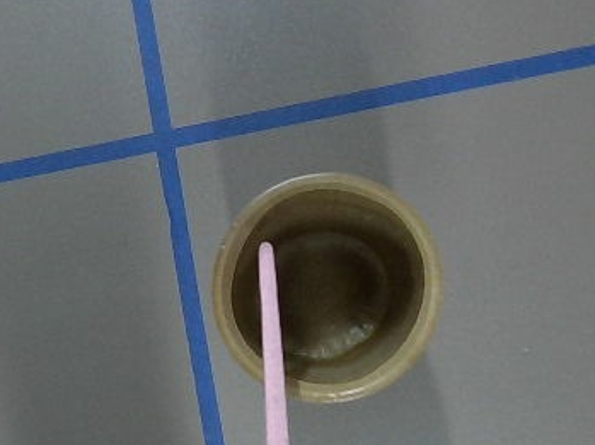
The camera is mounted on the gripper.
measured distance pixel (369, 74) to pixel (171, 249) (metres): 0.136
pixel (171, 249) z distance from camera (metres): 0.409
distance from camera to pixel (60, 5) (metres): 0.422
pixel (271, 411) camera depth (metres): 0.219
